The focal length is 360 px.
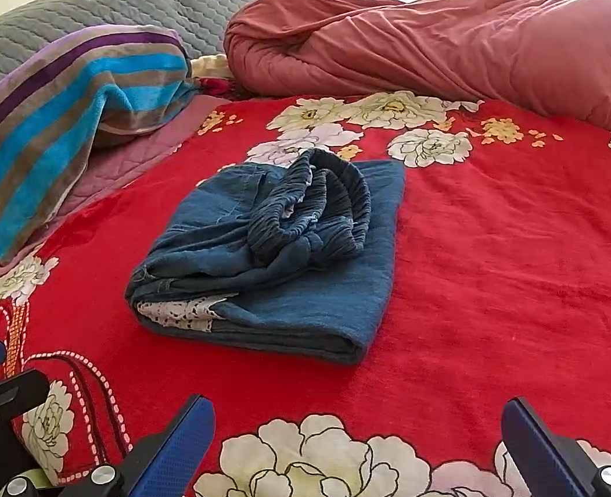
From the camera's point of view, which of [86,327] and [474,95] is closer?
[86,327]

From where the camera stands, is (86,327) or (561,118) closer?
(86,327)

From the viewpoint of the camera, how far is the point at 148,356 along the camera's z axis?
23.3cm

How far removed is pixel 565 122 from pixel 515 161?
19.2 centimetres

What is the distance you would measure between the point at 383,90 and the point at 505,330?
0.596 meters

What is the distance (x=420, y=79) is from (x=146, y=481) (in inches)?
25.73

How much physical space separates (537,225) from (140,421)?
34.3 cm

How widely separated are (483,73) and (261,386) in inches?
22.49

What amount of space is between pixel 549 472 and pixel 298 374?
0.489 feet

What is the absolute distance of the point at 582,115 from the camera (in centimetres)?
41.1

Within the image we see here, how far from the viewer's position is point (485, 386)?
159mm

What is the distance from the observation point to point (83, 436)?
189 millimetres

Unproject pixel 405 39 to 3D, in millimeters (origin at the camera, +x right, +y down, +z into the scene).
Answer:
(165, -395, 561)

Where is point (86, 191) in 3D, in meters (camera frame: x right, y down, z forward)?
(-0.433, -0.126, 0.602)

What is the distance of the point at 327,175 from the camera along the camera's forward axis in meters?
0.284

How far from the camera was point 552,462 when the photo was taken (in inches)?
2.37

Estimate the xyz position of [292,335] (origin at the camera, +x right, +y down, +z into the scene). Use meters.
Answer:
(-0.008, 0.048, 0.197)

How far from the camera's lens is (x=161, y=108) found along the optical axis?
27.03 inches

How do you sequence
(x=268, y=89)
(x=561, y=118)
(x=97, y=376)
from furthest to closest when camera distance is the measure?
(x=268, y=89) > (x=561, y=118) > (x=97, y=376)

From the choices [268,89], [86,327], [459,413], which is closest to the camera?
[459,413]

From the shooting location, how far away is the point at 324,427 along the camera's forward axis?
162 millimetres

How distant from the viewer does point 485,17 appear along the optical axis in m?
0.524

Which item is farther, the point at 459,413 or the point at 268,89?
the point at 268,89
